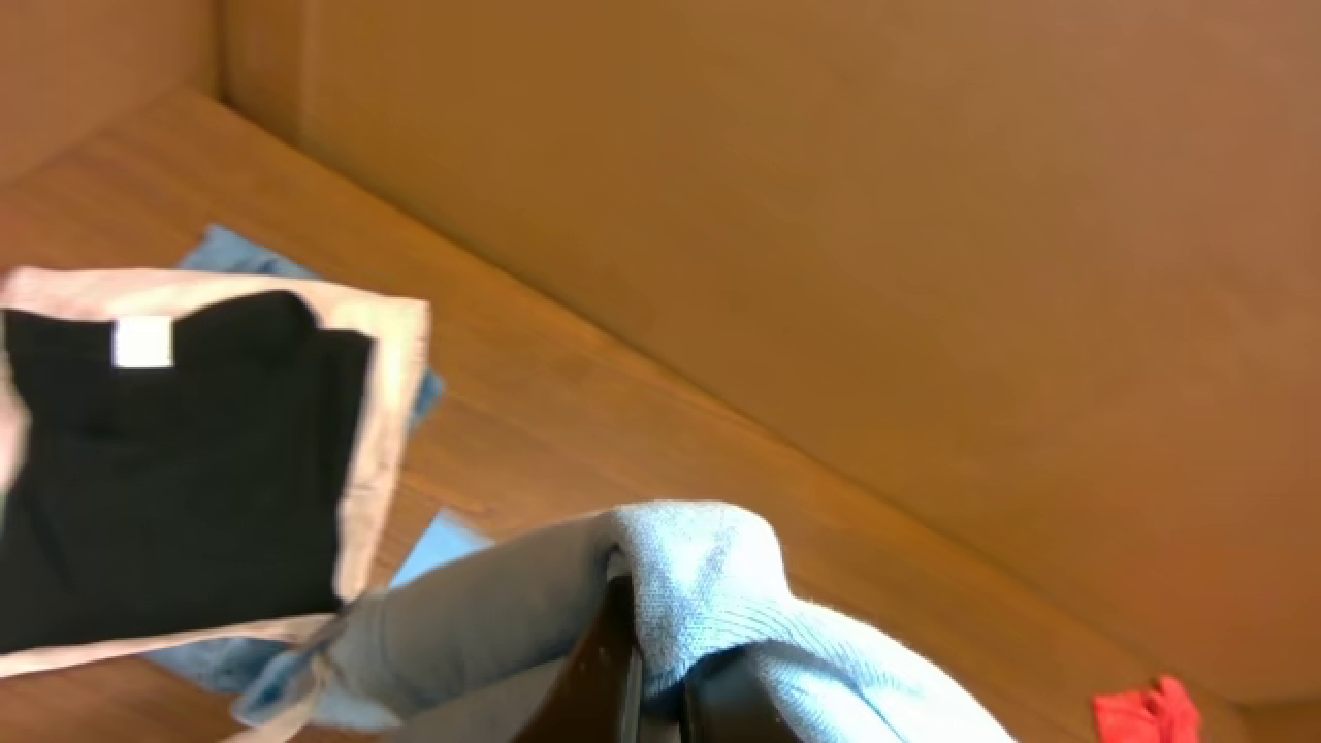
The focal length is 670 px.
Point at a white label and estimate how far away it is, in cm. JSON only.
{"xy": [145, 331], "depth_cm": 43.7}
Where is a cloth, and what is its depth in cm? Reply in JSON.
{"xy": [1152, 715], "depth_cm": 89.1}
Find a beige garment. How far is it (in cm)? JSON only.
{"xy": [71, 296], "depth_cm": 44.6}
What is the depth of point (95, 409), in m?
0.40
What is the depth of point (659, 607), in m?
0.08
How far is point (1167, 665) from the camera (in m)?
0.95
